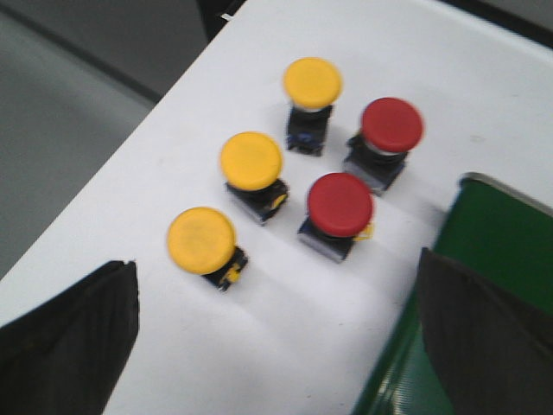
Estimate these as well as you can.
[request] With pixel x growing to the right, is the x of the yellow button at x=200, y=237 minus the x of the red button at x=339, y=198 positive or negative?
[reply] negative
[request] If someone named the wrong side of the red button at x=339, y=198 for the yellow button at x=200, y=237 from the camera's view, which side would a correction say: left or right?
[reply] left
